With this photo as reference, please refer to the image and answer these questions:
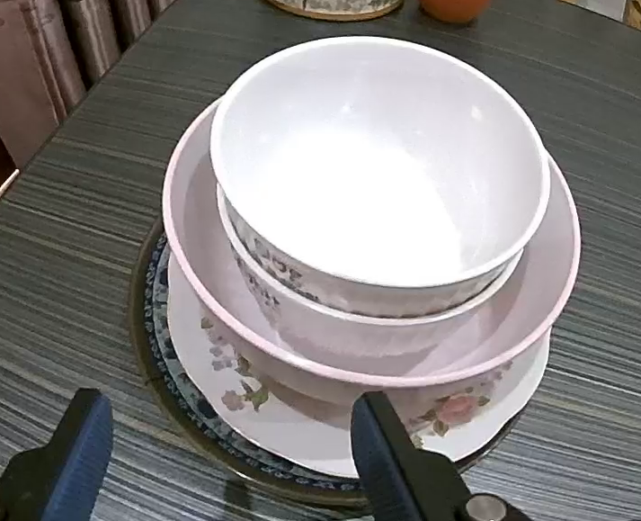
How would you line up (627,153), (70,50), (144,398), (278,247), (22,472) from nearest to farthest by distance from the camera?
(22,472) → (278,247) → (144,398) → (627,153) → (70,50)

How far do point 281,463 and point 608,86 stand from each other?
0.424 m

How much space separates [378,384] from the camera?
0.152m

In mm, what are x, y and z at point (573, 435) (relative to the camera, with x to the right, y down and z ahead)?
(131, 88, 251)

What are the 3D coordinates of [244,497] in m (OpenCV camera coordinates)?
(-0.031, 0.103, 0.223)

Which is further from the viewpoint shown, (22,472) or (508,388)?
(508,388)

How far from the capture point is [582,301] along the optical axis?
298 mm

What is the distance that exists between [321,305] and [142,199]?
7.37 inches

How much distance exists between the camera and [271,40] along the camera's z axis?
41.8cm

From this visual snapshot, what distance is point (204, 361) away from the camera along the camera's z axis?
0.710 ft

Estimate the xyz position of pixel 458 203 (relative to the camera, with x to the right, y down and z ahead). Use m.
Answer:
(0.057, -0.022, 0.218)

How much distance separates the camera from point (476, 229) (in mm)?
210

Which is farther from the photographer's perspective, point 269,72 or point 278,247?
point 269,72

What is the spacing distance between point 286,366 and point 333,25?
365mm

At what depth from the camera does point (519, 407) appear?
21.2cm

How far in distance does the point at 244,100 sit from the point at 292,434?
12.6cm

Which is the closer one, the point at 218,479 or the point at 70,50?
the point at 218,479

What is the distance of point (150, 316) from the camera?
0.239 meters

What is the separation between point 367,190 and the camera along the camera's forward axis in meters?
0.225

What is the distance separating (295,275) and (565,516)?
0.611 feet

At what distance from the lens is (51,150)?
331 millimetres

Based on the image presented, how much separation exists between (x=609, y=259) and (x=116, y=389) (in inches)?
11.70

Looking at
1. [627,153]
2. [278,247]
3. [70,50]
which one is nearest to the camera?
[278,247]
